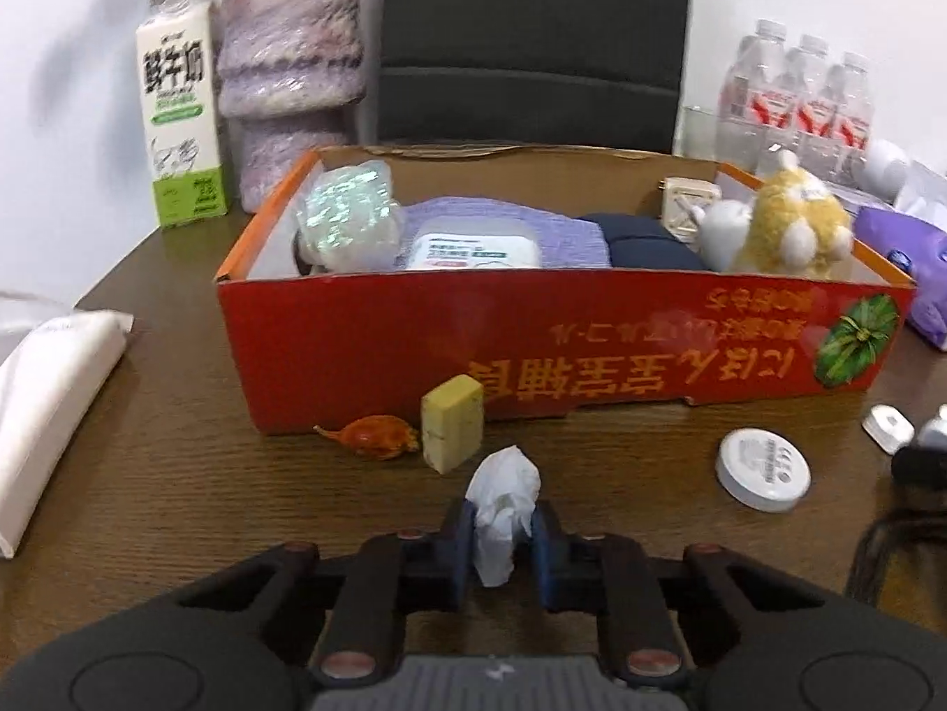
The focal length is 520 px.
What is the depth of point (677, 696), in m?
0.05
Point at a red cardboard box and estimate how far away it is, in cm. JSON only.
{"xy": [330, 352], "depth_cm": 17.8}
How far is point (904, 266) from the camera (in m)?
0.31
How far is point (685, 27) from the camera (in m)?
0.33
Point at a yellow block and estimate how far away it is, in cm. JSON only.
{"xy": [450, 409], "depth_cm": 17.5}
